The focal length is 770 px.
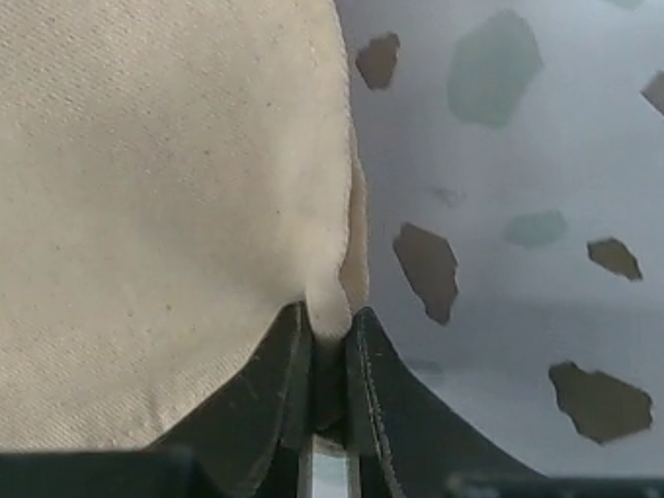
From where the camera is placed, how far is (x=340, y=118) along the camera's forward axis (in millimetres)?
126

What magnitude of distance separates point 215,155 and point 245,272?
0.078 feet

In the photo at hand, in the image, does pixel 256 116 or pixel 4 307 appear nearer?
pixel 256 116

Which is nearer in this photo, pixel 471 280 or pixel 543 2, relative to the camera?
pixel 543 2

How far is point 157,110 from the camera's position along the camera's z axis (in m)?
0.132

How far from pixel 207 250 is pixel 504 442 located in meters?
0.071

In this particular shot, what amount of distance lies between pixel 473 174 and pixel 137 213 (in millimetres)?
63

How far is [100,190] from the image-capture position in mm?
141

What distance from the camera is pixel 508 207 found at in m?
0.142

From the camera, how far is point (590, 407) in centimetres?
14.5

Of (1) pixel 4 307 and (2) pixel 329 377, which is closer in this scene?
(2) pixel 329 377

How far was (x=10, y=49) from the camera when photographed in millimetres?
132

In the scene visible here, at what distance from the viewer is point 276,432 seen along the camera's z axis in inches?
3.37

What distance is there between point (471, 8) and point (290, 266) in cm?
5.6

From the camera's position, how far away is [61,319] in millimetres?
155

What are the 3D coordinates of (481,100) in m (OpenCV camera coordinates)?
(0.027, -0.027, 0.139)

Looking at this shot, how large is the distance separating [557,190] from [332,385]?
53 mm

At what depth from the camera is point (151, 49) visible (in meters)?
0.128

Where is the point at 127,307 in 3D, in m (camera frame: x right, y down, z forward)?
(-0.040, 0.012, 0.152)

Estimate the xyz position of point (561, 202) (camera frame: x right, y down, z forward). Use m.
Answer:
(0.041, -0.008, 0.137)

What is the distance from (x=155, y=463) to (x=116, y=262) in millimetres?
119
